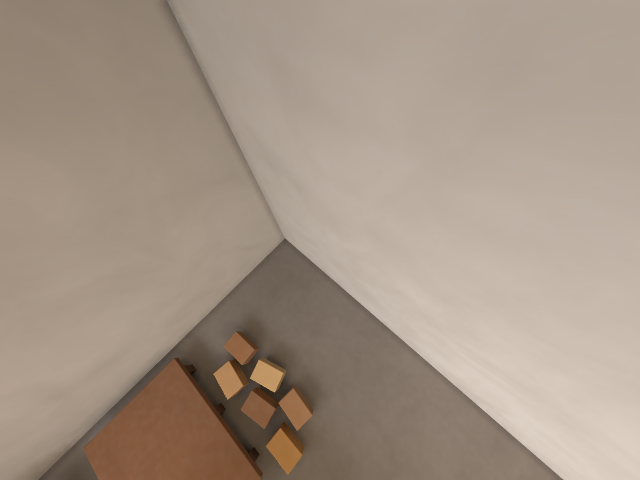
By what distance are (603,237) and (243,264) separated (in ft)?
6.005

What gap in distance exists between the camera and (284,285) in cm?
194.6

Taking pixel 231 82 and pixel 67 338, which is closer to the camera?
pixel 231 82

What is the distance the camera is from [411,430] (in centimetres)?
151.9

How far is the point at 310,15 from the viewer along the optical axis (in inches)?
14.35

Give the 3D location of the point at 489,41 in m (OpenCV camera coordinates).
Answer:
(0.181, -0.212, 0.244)

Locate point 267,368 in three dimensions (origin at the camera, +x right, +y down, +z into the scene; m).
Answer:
(-0.367, 0.898, 1.603)

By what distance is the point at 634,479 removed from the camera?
2.426ft

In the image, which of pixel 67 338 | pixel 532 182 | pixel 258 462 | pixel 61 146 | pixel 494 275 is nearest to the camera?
pixel 532 182

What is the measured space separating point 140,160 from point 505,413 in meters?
2.069

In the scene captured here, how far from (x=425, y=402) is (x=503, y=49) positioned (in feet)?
6.388

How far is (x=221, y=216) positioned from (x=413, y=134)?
1.160 m

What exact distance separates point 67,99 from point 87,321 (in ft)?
3.177

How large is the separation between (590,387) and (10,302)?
172.7 centimetres

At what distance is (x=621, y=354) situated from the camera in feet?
1.375

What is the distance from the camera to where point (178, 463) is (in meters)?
1.402

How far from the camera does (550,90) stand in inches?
9.42

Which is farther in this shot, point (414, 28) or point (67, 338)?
point (67, 338)

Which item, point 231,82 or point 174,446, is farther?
point 174,446

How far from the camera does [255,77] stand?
59.3 cm

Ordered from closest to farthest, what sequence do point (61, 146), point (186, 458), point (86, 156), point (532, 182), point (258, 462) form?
point (532, 182) → point (61, 146) → point (86, 156) → point (186, 458) → point (258, 462)

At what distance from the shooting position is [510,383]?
0.881 m

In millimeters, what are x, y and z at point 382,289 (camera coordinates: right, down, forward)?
(315, 250, 1156)
